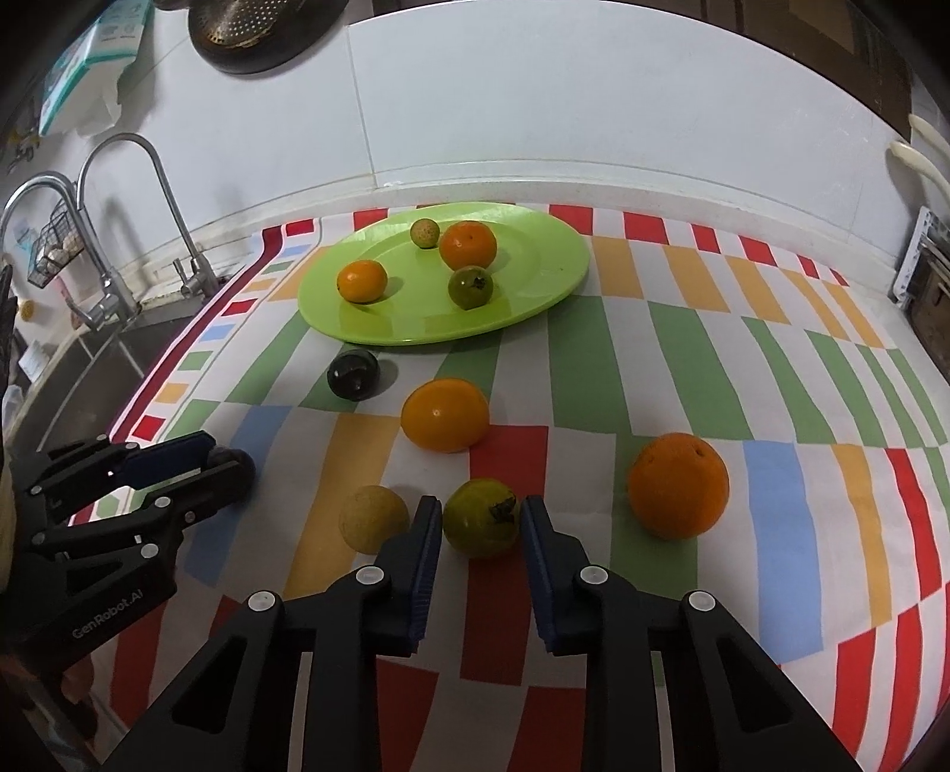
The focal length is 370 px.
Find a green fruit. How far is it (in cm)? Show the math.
Pixel: (469, 285)
Endpoints: (448, 288), (493, 288)
Apparent size = 493 - 448 = 45 px
Actual size: about 2.7 cm
Distance = focal length * actual size / apparent size = 370 * 2.7 / 45 = 22.2 cm
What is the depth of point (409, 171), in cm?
32.0
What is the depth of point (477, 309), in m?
0.21
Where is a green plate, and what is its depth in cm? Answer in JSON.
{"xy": [542, 258], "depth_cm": 25.0}
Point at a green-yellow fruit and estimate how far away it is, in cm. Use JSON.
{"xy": [374, 513], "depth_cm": 12.3}
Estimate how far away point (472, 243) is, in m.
0.23
